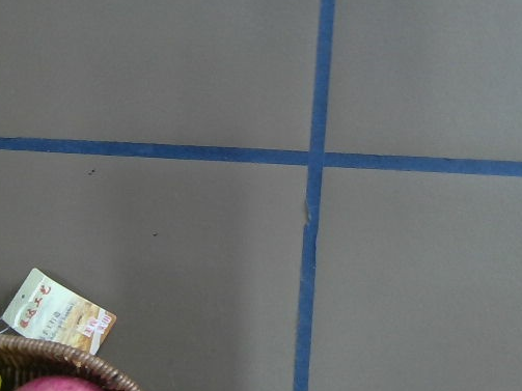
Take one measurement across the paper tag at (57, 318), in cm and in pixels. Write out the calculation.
Physical size ≈ 7.0 cm
Edge pixels: (16, 294), (99, 343)
Size in the image = √((99 - 16)² + (343 - 294)²) = 96 px
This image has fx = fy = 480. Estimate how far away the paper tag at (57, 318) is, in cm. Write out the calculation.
Distance = focal length × physical size / size in the image = 480 × 7.0 / 96 = 35.0 cm
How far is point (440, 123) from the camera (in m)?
0.32
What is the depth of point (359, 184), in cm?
32.9
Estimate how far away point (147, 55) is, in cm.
34.2
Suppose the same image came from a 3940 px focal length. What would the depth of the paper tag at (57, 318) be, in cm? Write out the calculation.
Distance = focal length × physical size / size in the image = 3940 × 7.0 / 96 = 287.3 cm
